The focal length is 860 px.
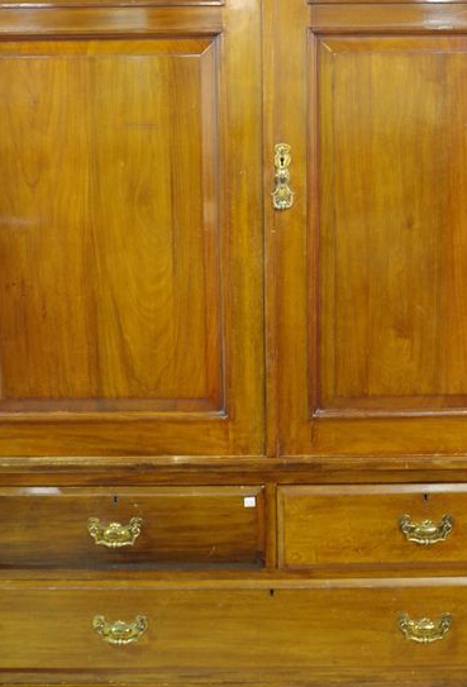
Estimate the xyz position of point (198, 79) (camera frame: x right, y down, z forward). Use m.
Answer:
(-0.06, -0.47, 1.52)

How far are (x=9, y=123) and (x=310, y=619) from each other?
1089mm

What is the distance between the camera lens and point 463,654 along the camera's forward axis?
1.69 metres

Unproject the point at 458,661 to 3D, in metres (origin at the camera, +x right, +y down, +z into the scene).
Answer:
(0.44, 0.61, 1.69)

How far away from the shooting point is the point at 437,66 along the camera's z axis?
1.49 meters

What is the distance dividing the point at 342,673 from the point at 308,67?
3.77 ft

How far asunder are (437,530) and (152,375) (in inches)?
24.2

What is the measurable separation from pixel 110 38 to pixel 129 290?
1.49 ft

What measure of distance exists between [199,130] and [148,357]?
0.43 meters

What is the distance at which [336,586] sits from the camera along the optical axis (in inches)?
65.9

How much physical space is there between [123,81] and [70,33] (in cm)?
12

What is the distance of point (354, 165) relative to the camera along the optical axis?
1535mm

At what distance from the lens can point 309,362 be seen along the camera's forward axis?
1.60m

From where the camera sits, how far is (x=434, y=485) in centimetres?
164

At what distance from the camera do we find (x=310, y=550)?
1.67m

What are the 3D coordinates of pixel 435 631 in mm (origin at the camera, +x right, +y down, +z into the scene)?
(389, 552, 1677)

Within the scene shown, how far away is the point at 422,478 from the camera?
1.64m

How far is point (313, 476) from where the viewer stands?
1.64 meters
